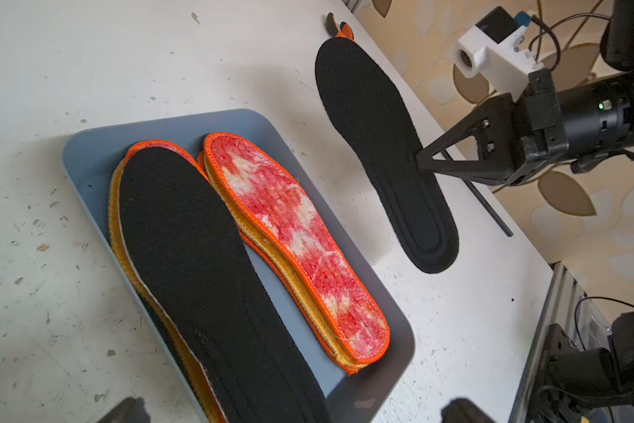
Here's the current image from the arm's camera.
**Measure the black insole near (361, 98) for me, longest side.**
I'd guess 0.233m.

**Judging by the image, how wide do you think the black insole near (361, 98) is?**
That'd be about 0.058m.

**how far away is the black insole near (361, 98) from the camera in this shot**
Close to 0.298m.

